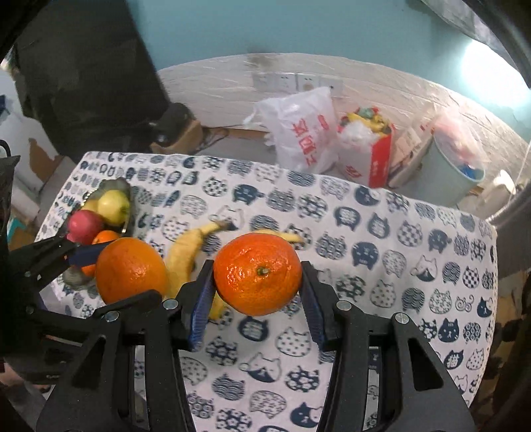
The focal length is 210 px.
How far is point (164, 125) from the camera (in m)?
0.803
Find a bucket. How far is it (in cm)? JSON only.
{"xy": [426, 185], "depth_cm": 53.2}
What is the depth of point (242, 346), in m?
0.215
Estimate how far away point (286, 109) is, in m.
0.608
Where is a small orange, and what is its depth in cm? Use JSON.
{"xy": [257, 269], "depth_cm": 9.0}
